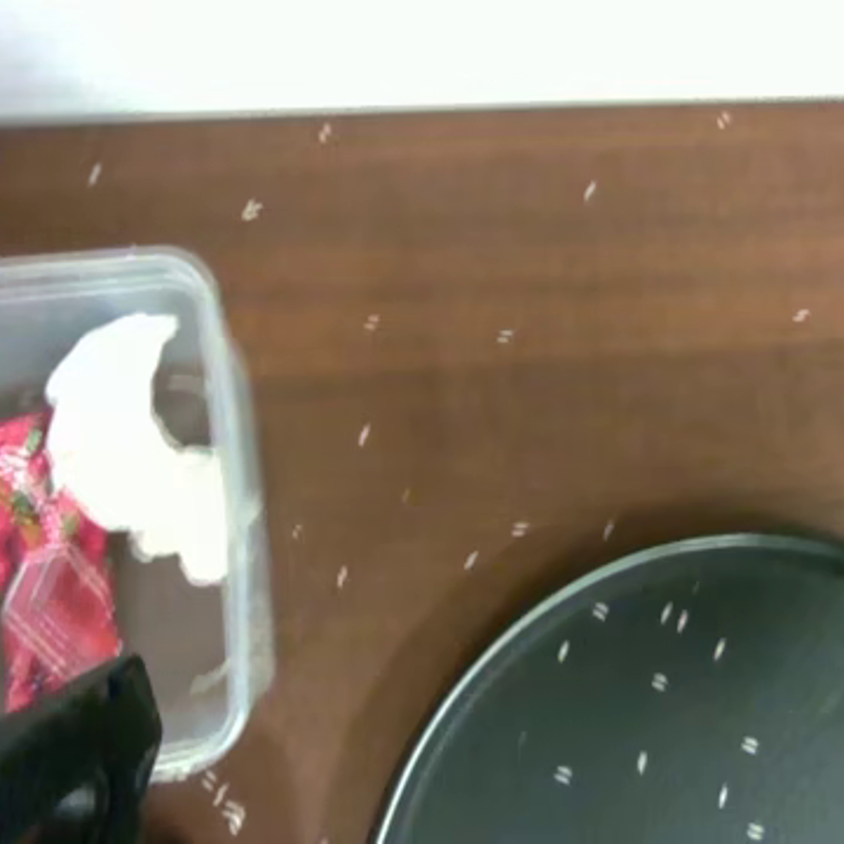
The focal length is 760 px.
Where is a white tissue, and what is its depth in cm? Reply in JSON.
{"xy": [141, 481], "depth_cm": 33.6}
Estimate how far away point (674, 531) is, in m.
0.381
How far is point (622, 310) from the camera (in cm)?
40.6
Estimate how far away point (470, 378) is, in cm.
39.1
